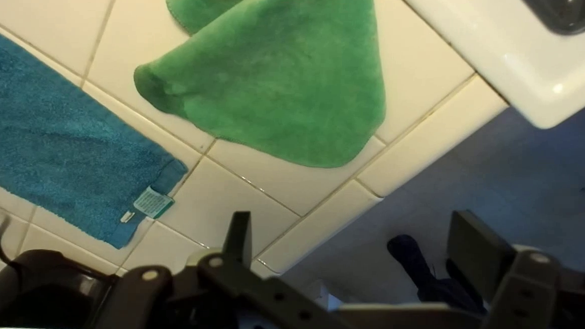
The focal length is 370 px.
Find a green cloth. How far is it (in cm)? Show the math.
Location: (280, 85)
Endpoints: (134, 81), (383, 81)
Size in pixels = 383 − 134 = 249 px
Actual size ≈ 18.4 cm
Distance = focal length × actual size / size in pixels = 370 × 18.4 / 249 = 27.3 cm
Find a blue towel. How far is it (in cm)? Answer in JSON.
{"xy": [60, 136], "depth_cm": 32.6}
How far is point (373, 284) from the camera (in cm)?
177.3
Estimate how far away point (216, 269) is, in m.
0.111
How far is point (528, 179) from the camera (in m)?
1.331
